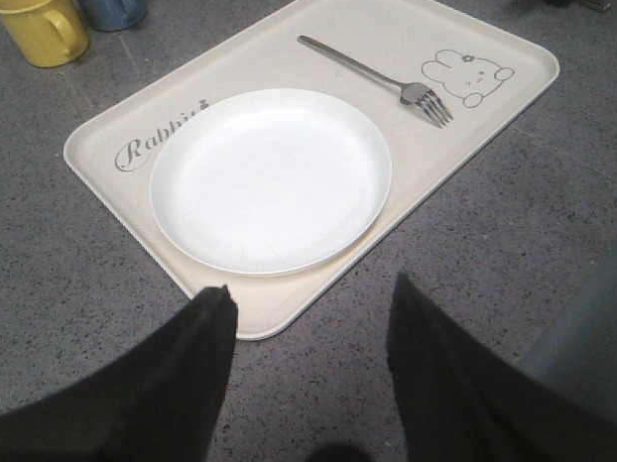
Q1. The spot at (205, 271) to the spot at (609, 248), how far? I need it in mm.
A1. roughly 279 millimetres

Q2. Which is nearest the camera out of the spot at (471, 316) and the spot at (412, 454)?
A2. the spot at (412, 454)

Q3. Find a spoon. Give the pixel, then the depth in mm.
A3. I don't see any spoon in this image.

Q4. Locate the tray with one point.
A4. (321, 24)

